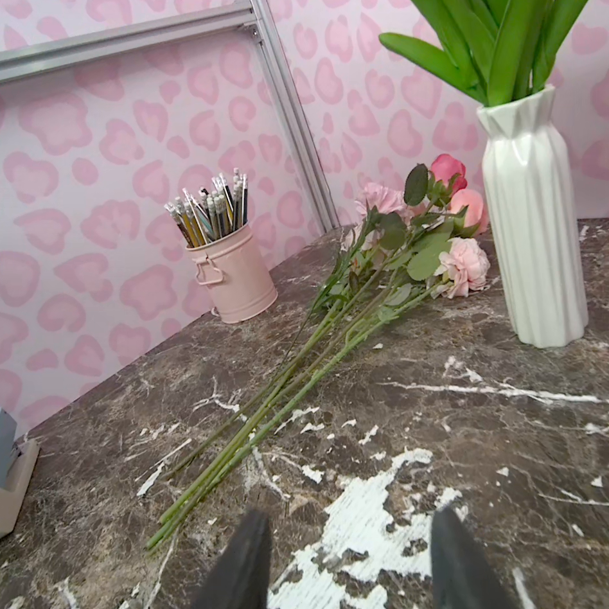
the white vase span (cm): 17.8
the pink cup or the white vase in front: white vase
